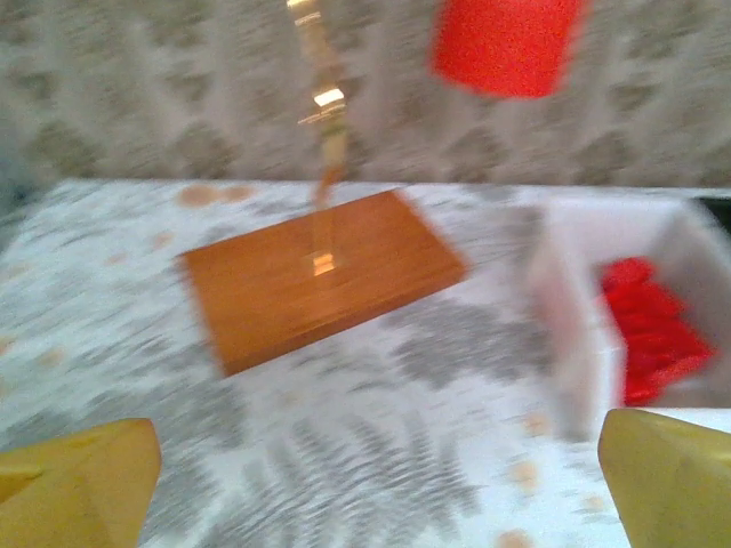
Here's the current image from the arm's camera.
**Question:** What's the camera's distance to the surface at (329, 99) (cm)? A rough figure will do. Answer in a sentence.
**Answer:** It's about 25 cm away.

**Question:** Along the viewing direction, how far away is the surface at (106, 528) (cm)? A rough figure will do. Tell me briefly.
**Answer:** Roughly 8 cm.

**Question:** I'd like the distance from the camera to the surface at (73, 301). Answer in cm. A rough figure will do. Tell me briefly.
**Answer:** About 35 cm.

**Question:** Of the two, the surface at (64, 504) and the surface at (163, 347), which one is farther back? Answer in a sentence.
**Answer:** The surface at (163, 347) is the more distant one.

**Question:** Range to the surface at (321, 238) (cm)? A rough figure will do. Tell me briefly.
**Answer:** Somewhere near 35 cm.

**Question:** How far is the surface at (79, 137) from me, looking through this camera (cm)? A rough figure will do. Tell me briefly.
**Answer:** Somewhere near 44 cm.

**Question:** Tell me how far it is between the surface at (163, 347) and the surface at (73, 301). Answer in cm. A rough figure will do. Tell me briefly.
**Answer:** Estimated: 10 cm.

